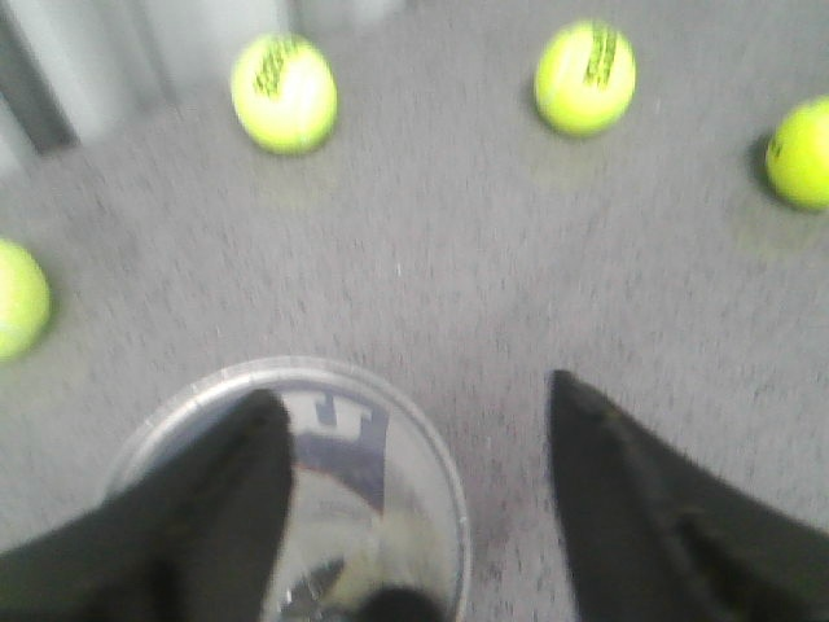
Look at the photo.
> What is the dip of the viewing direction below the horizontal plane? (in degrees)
61 degrees.
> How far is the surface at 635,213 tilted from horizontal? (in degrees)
0 degrees.
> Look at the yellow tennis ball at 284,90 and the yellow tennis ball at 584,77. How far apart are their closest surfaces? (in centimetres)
13.9 centimetres.
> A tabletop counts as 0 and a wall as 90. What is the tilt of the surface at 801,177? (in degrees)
86 degrees.
